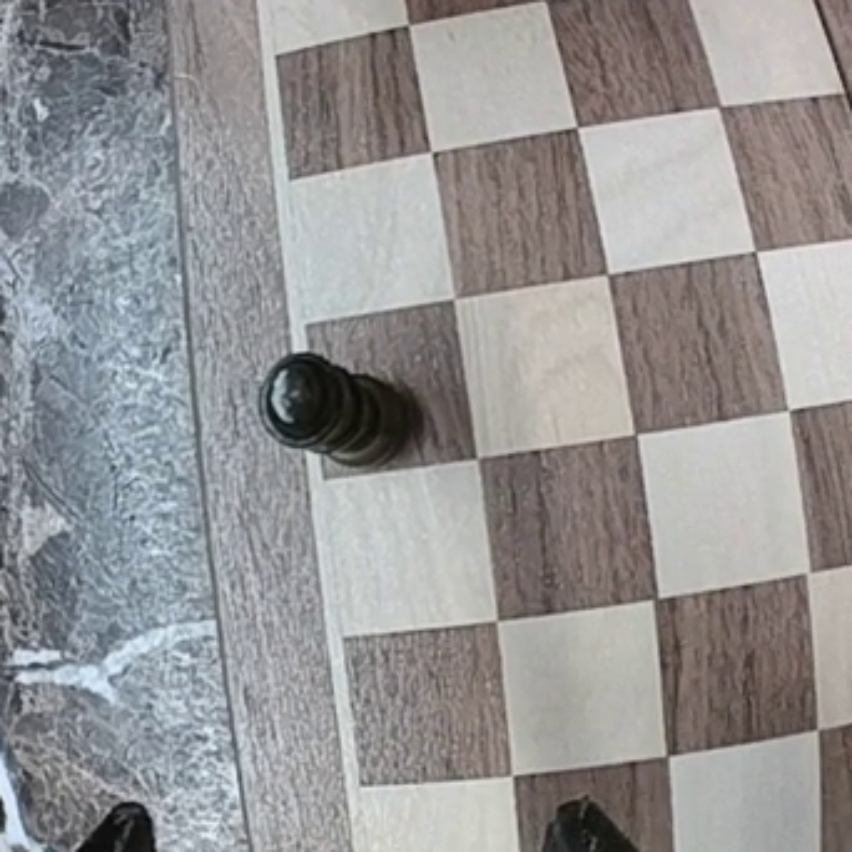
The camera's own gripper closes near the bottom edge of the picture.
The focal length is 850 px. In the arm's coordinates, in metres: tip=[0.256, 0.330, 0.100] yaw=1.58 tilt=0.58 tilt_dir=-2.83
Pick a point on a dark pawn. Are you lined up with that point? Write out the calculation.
Dark pawn: at (320, 409)
Going straight down, the gripper lands at: (418, 721)
Error right in the image ≈ -0.009 m
Error up in the image ≈ 0.054 m
Image right, in the arm's axes = (cos(yaw), sin(yaw)) = (cos(1.58), sin(1.58)) = (-0.009, 1.000)
Image up, in the arm's axes = (-sin(yaw), cos(yaw)) = (-1.000, -0.009)
Move = error right × image right + error up × image up = -0.009 × (-0.009, 1.000) + 0.054 × (-1.000, -0.009) = (-0.054, -0.009) m
Goal = tip + move = (0.256, 0.330) + (-0.054, -0.009) = (0.202, 0.321) m
Distance to move = √((-0.054)² + (-0.009)²) = 0.055 m
Lined up (within 0.02 m)? 0.055 ≥ 0.02, so no
